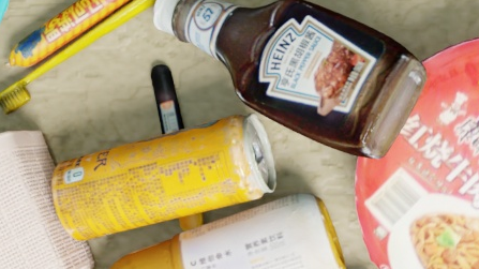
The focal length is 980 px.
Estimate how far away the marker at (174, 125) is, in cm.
70.7
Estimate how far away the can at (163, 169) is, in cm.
66.9
